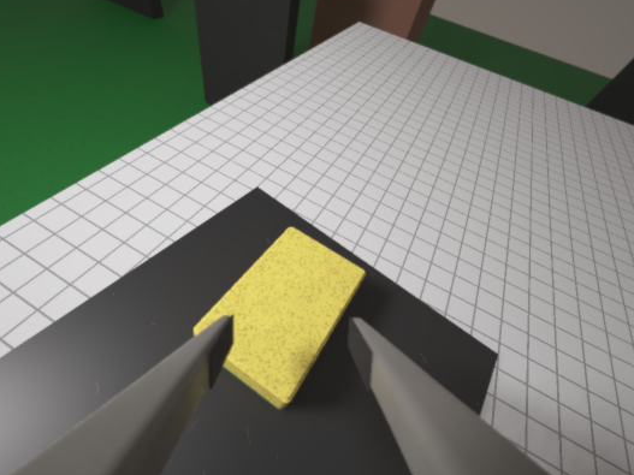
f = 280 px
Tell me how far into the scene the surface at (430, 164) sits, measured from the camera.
about 415 mm
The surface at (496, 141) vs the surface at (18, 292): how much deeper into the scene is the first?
about 313 mm
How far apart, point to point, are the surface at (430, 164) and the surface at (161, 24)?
about 2447 mm
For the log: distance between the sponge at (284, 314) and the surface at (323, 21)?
about 1990 mm
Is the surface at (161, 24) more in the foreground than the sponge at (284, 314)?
no
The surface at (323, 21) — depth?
about 1705 mm
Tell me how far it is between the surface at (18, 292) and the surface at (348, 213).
about 293 mm
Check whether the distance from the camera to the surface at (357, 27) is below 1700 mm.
yes
